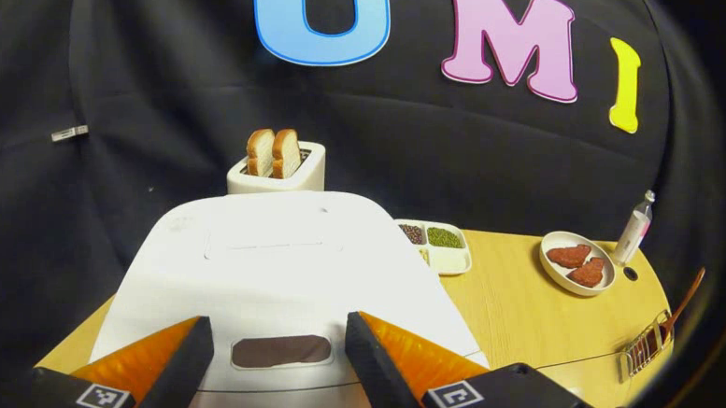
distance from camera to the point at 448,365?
103 millimeters.
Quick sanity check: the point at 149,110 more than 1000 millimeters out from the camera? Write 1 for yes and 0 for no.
0
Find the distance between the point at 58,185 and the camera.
458 millimeters.
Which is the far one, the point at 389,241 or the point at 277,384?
The point at 389,241.
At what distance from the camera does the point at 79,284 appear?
541 millimeters.
